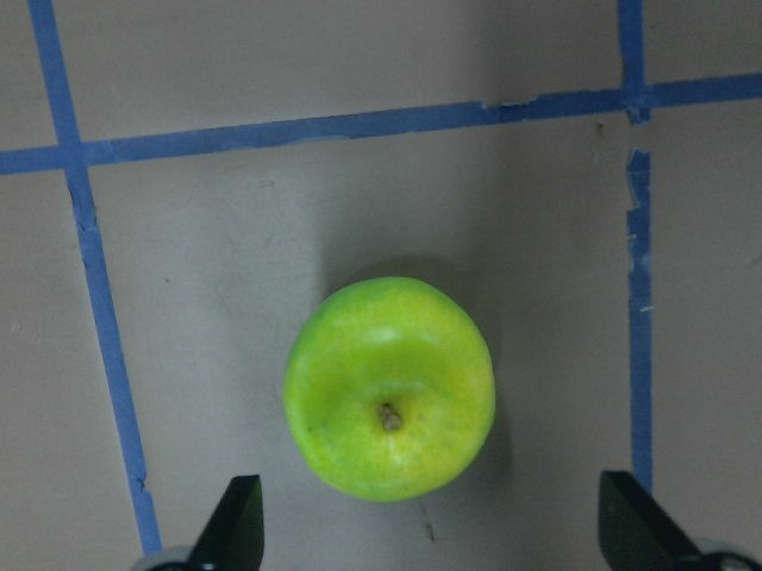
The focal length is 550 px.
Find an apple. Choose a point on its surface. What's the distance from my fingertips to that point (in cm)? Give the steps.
Where the fingertips would meet: pixel (427, 485), depth ≈ 16.0 cm
Apple: pixel (389, 381), depth ≈ 18.8 cm
Forward = object depth - fingertip depth = 18.8 - 16.0 = 2.8 cm
Right of the fingertips ≈ -1.0 cm
Down from the fingertips ≈ -2.6 cm
Total distance = sqrt(forward^2 + right^2 + down^2) = sqrt(2.8^2 + (-1.0)^2 + (-2.6)^2) = 3.9 cm
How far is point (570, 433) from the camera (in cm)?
25.9
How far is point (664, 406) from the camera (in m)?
0.26
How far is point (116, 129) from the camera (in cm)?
23.2
